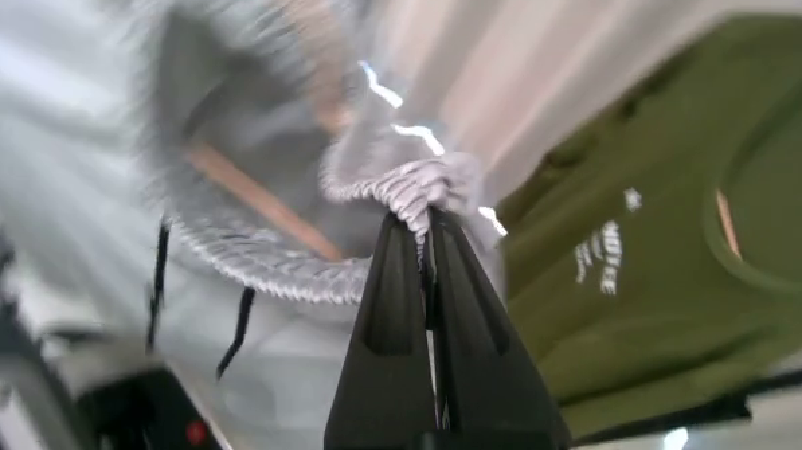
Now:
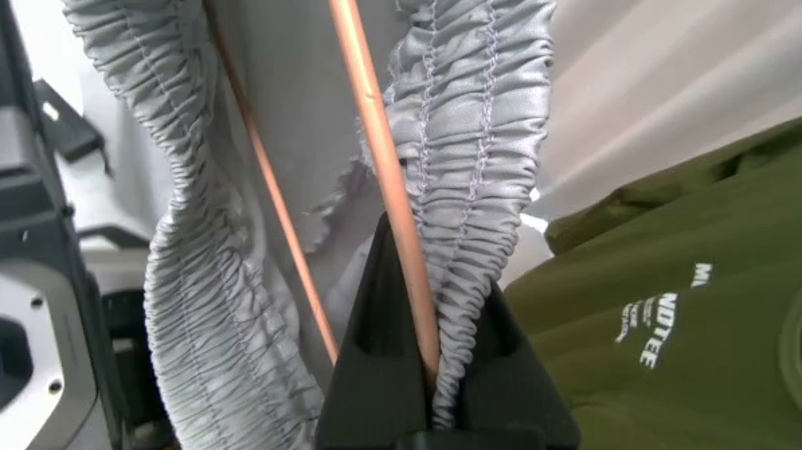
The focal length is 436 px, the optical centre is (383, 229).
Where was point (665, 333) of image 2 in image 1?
[617, 260]
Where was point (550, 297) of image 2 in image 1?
[510, 267]
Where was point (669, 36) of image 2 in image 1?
[542, 15]
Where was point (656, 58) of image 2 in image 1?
[537, 36]
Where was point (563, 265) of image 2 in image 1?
[517, 235]
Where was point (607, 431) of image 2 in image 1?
[595, 360]
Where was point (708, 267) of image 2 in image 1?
[635, 194]
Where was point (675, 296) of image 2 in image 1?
[614, 225]
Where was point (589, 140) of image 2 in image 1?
[503, 123]
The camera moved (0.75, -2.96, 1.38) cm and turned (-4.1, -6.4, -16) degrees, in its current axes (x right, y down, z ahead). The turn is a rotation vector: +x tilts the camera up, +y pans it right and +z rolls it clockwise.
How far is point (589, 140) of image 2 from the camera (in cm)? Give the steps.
Same point in image 1: (503, 123)
Lens distortion: small
Corrected for the turn = (503, 123) rotated by (4.1, 6.4, 16) degrees = (590, 131)
Shift in y = 131 - 140 = -9 px, too small to triangulate
Depth ~ 132.5 cm
